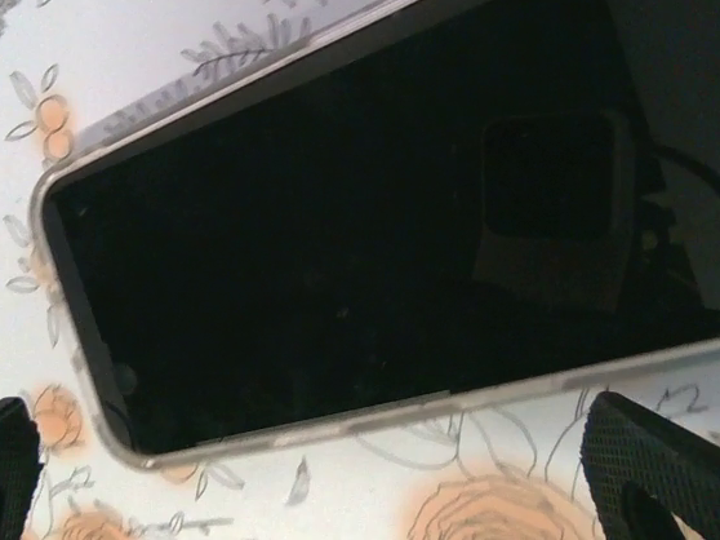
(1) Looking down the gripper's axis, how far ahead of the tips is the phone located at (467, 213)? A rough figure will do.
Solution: approximately 2 cm
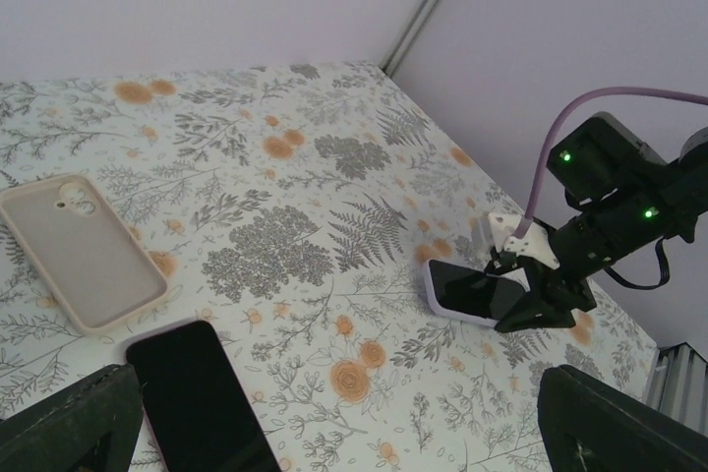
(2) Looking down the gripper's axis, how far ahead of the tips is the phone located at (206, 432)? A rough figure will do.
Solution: approximately 15 cm
